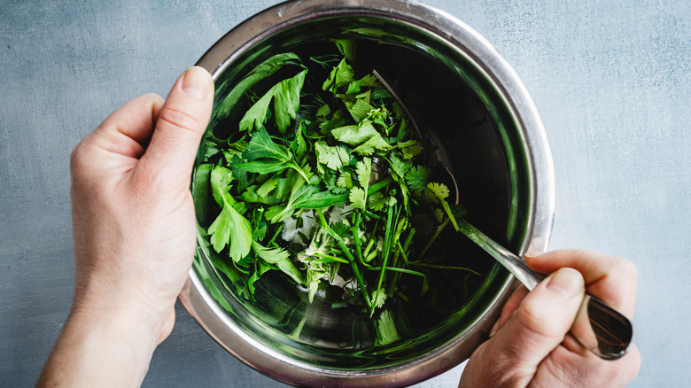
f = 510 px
Depth reading at the spoon? -> 29.1 centimetres
